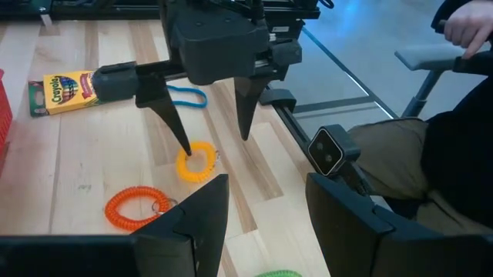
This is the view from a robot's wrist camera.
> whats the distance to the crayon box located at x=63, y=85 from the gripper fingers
341 mm
